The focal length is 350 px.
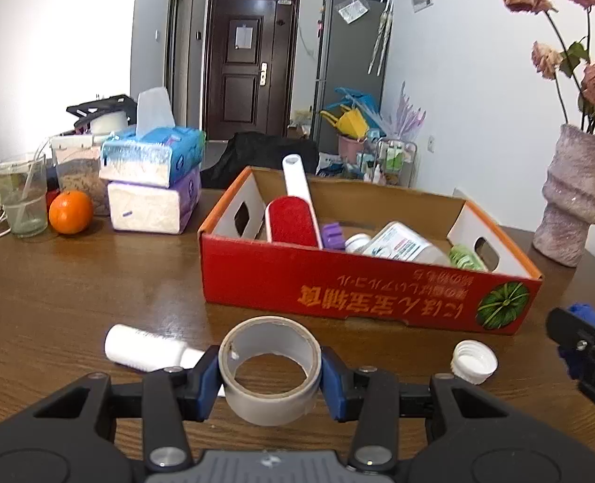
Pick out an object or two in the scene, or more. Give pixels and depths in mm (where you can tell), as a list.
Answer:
- red cardboard box [368,291]: 293 mm
- white cap [474,361]: 256 mm
- white spray bottle [145,348]: 216 mm
- glass [19,199]
- red lint brush [291,220]: 374 mm
- grey tape roll [270,369]: 249 mm

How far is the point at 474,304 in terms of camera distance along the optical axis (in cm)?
29.4

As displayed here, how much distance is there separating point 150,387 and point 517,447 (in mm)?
92

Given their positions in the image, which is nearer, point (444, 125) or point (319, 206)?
point (319, 206)

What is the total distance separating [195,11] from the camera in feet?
11.142

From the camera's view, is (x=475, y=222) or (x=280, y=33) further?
(x=280, y=33)

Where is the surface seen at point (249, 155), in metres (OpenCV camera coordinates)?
(-0.236, -0.435, 1.727)

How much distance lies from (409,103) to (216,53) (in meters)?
3.048

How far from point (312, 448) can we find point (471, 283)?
0.195m

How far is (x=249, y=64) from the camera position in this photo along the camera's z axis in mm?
4143

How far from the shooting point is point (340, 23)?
2.506m

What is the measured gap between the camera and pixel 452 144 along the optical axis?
153.4 centimetres

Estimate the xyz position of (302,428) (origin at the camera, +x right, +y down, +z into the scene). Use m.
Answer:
(0.005, 0.121, 0.205)

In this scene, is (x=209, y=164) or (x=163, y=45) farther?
(x=209, y=164)

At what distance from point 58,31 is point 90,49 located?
38.7 cm

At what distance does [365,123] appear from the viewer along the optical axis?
96.88 inches

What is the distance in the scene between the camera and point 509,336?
311 mm

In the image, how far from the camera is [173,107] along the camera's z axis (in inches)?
138.83
